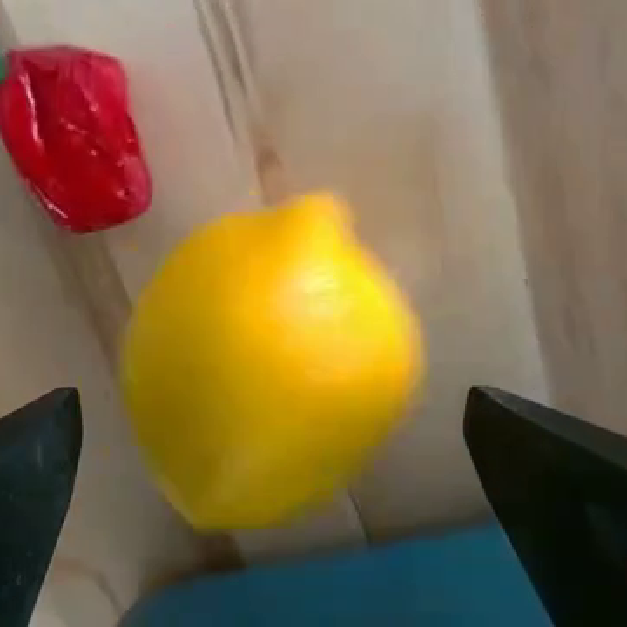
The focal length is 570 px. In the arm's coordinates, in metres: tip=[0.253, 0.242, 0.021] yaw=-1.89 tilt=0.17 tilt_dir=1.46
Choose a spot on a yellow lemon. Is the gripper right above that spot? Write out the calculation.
Yellow lemon: pixel (270, 356)
Spot straight below the gripper: (296, 348)
Offset right in the picture: about -0.003 m
Offset up in the picture: about 0.016 m
Picture right, in the arm's axes = (cos(yaw), sin(yaw)) = (cos(-1.89), sin(-1.89)) = (-0.314, -0.949)
Picture up, in the arm's axes = (-sin(yaw), cos(yaw)) = (0.949, -0.314)
Move = offset right * picture right + offset up * picture up = -0.003 * (-0.314, -0.949) + 0.016 * (0.949, -0.314) = (0.016, -0.002) m
Goal = tip + move = (0.253, 0.242) + (0.016, -0.002) = (0.269, 0.240) m
Length of the move = sqrt(0.016^2 + (-0.002)^2) = 0.016 m
Lined up (within 0.02 m)? 0.016 < 0.02, so yes
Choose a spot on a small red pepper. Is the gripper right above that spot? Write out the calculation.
Small red pepper: pixel (68, 133)
Spot straight below the gripper: (296, 348)
Offset right in the picture: about -0.043 m
Offset up in the picture: about 0.051 m
Picture right, in the arm's axes = (cos(yaw), sin(yaw)) = (cos(-1.89), sin(-1.89)) = (-0.314, -0.949)
Picture up, in the arm's axes = (-sin(yaw), cos(yaw)) = (0.949, -0.314)
Move = offset right * picture right + offset up * picture up = -0.043 * (-0.314, -0.949) + 0.051 * (0.949, -0.314) = (0.062, 0.025) m
Goal = tip + move = (0.253, 0.242) + (0.062, 0.025) = (0.315, 0.267) m
Length of the move = sqrt(0.062^2 + 0.025^2) = 0.067 m
Lined up (within 0.02 m)? 0.067 >= 0.02, so no
